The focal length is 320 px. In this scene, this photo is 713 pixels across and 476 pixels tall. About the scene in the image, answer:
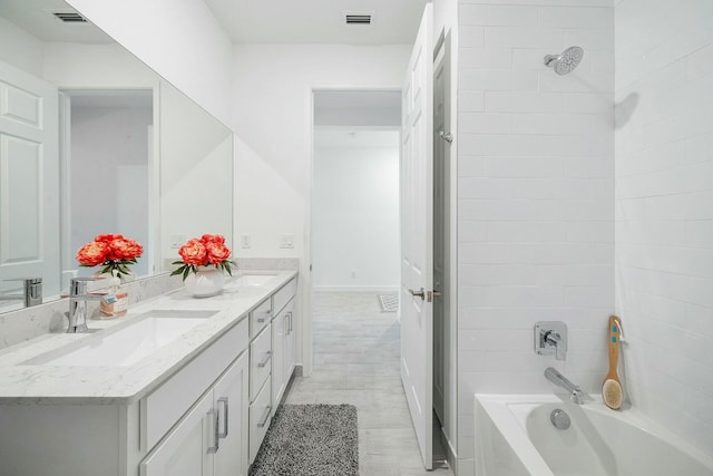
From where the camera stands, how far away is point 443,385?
1.82m

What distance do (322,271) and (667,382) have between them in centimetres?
505

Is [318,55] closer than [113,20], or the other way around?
[113,20]

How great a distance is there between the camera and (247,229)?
2.59 metres

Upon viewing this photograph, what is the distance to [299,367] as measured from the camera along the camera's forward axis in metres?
2.54

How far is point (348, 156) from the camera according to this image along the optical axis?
19.2 ft

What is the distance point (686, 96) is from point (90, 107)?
2.22 metres

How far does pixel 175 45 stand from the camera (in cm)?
182

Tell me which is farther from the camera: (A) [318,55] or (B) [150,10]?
(A) [318,55]

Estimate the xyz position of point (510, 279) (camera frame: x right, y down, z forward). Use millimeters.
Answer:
(707, 189, 1457)

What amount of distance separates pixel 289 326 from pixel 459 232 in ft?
4.58

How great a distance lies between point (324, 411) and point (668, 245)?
76.0 inches

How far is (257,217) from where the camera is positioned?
258 cm

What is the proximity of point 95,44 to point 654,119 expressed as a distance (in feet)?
7.37

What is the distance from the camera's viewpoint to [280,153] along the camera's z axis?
2.56m

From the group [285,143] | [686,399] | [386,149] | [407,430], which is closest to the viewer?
[686,399]

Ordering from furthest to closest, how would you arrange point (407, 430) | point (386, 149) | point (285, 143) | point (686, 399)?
1. point (386, 149)
2. point (285, 143)
3. point (407, 430)
4. point (686, 399)

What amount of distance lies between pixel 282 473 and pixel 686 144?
2139 mm

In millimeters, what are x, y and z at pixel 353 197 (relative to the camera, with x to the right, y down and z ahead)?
(-52, -743, 5895)

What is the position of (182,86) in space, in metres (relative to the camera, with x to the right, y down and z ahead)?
(-1.04, -0.91, 1.90)

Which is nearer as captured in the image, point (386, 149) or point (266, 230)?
point (266, 230)

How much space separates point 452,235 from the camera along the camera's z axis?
1.50 m

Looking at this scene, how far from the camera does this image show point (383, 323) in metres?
3.95
